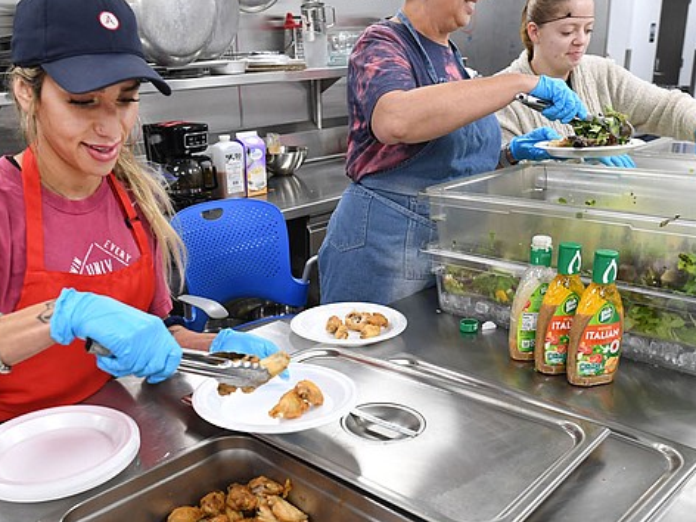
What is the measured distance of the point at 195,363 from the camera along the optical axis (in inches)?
48.2

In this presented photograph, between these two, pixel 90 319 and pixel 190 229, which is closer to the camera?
pixel 90 319

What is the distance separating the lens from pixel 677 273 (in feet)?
4.68

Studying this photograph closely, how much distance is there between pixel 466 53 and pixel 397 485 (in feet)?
15.8

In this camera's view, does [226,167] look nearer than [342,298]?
No

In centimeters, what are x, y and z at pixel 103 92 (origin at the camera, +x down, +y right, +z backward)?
(-32, -47, -139)

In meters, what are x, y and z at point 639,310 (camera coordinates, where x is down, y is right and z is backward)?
(0.11, 0.61, -1.51)

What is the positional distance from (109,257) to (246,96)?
2.61m

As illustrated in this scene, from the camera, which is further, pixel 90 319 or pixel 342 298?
pixel 342 298

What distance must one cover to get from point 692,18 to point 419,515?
40.4 ft

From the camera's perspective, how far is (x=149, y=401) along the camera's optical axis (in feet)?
4.53

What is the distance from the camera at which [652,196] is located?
174 centimetres

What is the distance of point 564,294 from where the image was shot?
1.40 m

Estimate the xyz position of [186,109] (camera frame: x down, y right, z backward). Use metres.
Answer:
(-0.78, -0.84, -3.76)

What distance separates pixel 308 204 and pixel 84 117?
6.86ft

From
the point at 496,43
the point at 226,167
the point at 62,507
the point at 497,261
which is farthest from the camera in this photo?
the point at 496,43

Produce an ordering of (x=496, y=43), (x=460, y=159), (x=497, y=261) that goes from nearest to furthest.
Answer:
(x=497, y=261), (x=460, y=159), (x=496, y=43)

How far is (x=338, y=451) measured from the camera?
1.20m

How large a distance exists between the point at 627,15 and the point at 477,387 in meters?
9.57

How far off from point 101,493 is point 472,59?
196 inches

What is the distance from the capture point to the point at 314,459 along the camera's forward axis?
3.84ft

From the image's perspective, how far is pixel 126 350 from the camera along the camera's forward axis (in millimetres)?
1168

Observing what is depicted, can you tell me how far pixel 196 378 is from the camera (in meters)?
1.47
